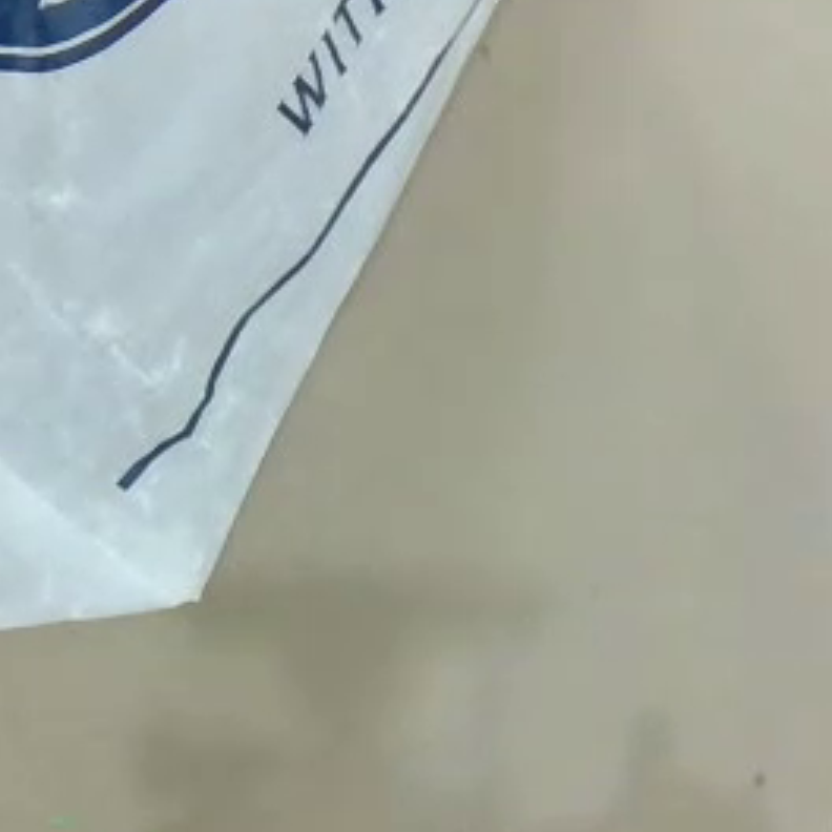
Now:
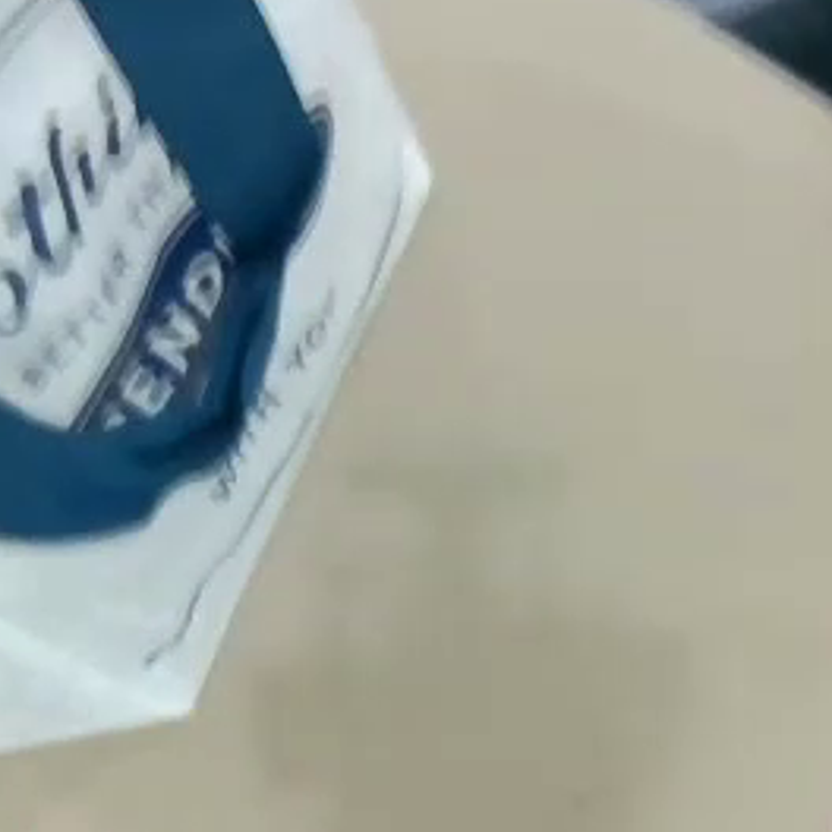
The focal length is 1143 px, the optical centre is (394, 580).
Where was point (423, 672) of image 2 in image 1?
[627, 542]
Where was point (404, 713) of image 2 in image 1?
[597, 612]
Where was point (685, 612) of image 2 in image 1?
out of view
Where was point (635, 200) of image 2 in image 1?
out of view
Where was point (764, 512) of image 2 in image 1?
out of view
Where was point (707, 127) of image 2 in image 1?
out of view
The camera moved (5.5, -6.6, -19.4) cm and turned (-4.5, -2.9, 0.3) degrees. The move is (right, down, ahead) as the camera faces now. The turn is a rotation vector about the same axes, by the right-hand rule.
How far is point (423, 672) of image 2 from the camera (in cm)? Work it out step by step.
In image 1: (627, 542)
Lens distortion: small
Corrected for the turn = (627, 542) rotated by (4.5, 2.9, -0.3) degrees = (689, 449)
Shift in x = 689 - 423 = 266 px
Pixels from centre = 689 - 394 = 295 px
Depth = (focal length * move right - pixels from centre * move ahead) / shift = (1143 * 5.5 - 295 * (-19.4)) / 266 = (6286.5 - (-5723)) / 266 = 12009.5 / 266 = 45.1 cm
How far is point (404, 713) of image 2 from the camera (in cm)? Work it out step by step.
In image 1: (597, 612)
Lens distortion: small
Corrected for the turn = (597, 612) rotated by (4.5, 2.9, -0.3) degrees = (657, 521)
Shift in x = 657 - 404 = 253 px
Pixels from centre = 657 - 394 = 263 px
Depth = (focal length * move right - pixels from centre * move ahead) / shift = (1143 * 5.5 - 263 * (-19.4)) / 253 = (6286.5 - (-5102.2)) / 253 = 11388.7 / 253 = 45.0 cm
